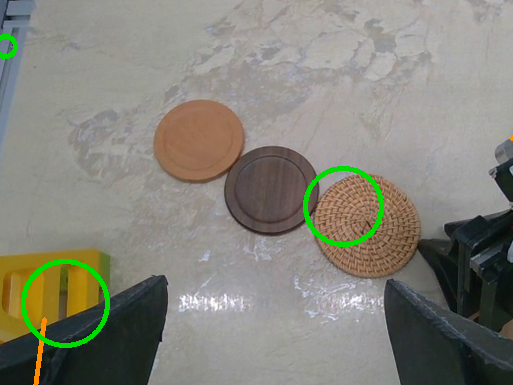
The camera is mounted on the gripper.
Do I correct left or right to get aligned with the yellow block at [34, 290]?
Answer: left
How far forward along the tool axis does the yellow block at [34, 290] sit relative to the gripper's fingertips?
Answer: 54 millimetres
